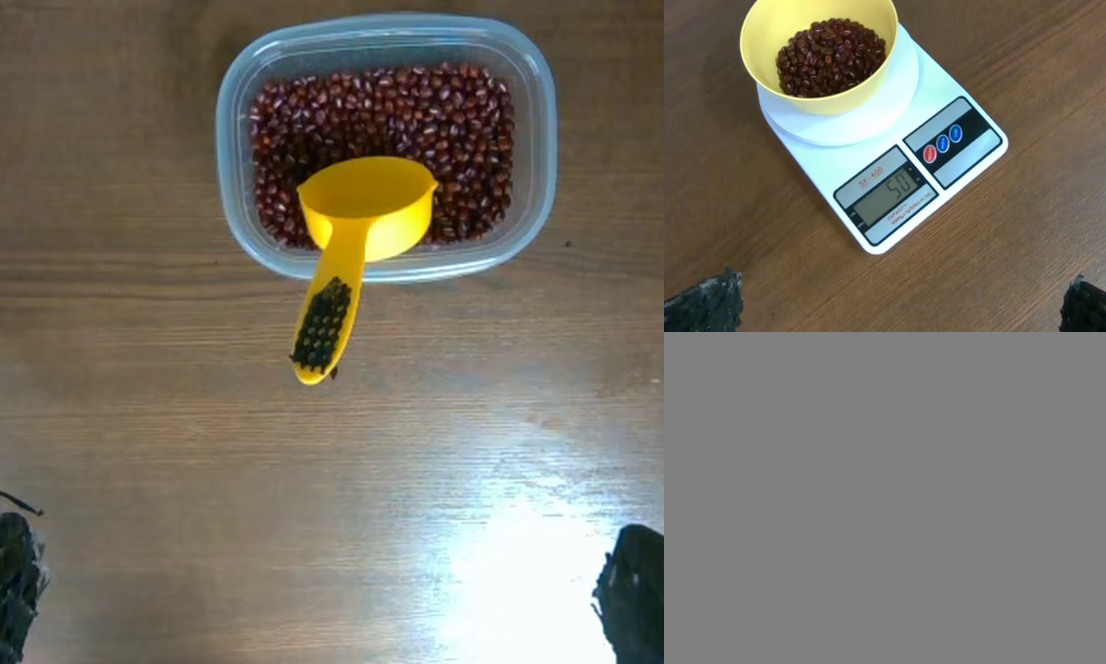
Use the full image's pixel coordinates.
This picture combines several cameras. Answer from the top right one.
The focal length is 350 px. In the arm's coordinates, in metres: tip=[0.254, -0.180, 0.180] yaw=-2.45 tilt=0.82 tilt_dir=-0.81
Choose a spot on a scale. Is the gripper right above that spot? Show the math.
Scale: at (889, 186)
Spot straight below the gripper: (921, 302)
Offset right in the image ≈ -0.025 m
Offset up in the image ≈ 0.089 m
Image right, in the arm's axes = (cos(yaw), sin(yaw)) = (cos(-2.45), sin(-2.45)) = (-0.770, -0.638)
Image up, in the arm's axes = (-sin(yaw), cos(yaw)) = (0.638, -0.770)
Move = offset right · image right + offset up · image up = -0.025 · (-0.770, -0.638) + 0.089 · (0.638, -0.770) = (0.076, -0.053) m
New position = tip + move = (0.254, -0.180) + (0.076, -0.053) = (0.330, -0.233) m
Length of the move = √(0.076² + (-0.053)²) = 0.093 m
Lined up (within 0.02 m)? 0.093 ≥ 0.02, so no
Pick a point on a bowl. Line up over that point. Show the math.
Bowl: at (821, 102)
Spot straight below the gripper: (921, 302)
Offset right in the image ≈ -0.067 m
Offset up in the image ≈ 0.129 m
Image right, in the arm's axes = (cos(yaw), sin(yaw)) = (cos(-2.45), sin(-2.45)) = (-0.770, -0.638)
Image up, in the arm's axes = (-sin(yaw), cos(yaw)) = (0.638, -0.770)
Move = offset right · image right + offset up · image up = -0.067 · (-0.770, -0.638) + 0.129 · (0.638, -0.770) = (0.134, -0.057) m
New position = tip + move = (0.254, -0.180) + (0.134, -0.057) = (0.388, -0.237) m
Length of the move = √(0.134² + (-0.057)²) = 0.146 m
Lined up already (within 0.02 m)? 0.146 ≥ 0.02, so no
